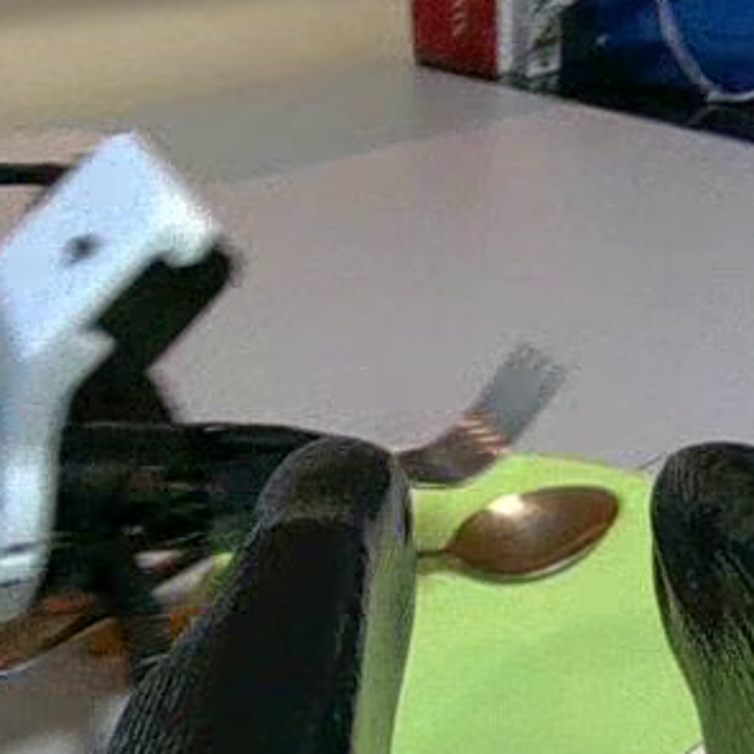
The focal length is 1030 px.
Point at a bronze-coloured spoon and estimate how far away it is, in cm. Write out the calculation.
Location: (520, 533)
Endpoints: (444, 551), (616, 516)
Size in the image = sqrt((616 - 444)^2 + (551 - 516)^2) = 176 px
Actual size ≈ 6.3 cm
Depth = focal length * actual size / size in the image = 1030 * 6.3 / 176 = 36.9 cm
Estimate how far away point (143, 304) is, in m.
0.22
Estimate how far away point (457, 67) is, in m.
1.12
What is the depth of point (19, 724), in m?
0.29
